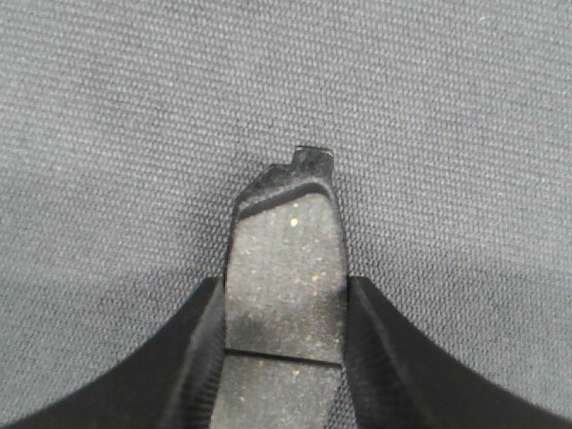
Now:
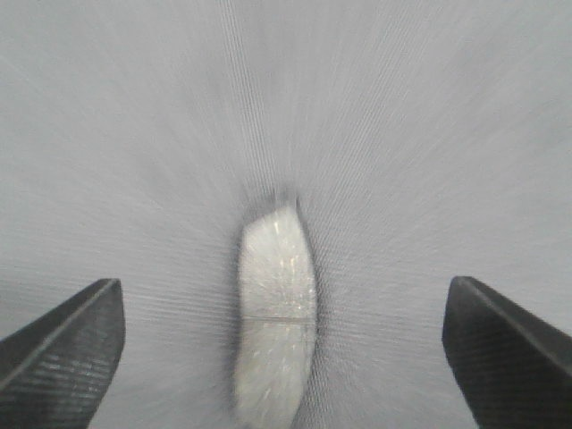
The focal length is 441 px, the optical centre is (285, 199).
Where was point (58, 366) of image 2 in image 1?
on the gripper
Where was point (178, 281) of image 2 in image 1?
[126, 254]
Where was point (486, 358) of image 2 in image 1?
on the gripper
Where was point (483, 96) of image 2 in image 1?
out of view
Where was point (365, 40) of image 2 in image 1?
out of view
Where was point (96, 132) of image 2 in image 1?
out of view
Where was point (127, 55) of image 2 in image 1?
out of view
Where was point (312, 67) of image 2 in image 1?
out of view
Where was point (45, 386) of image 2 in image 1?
on the gripper
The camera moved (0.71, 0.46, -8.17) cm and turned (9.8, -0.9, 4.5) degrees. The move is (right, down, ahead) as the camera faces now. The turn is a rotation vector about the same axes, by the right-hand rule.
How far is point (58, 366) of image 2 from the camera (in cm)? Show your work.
Match in image 1: it moves with the camera, so can't triangulate
Estimated depth: about 8.1 cm
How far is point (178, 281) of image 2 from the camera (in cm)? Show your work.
Match in image 1: (126, 254)
Lens distortion: small
Without the rotation = (126, 254) rotated by (-9.8, 0.9, -4.5) degrees = (136, 345)
Shift in y = 345 - 281 = 64 px
Pixels from centre = 345 - 199 = 146 px
Depth = (focal length * move down - pixels from centre * move ahead) / shift = (441 * 0.46 - 146 * (-8.17)) / 64 = (202.86 - (-1192.82)) / 64 = 1395.68 / 64 = 21.8 cm
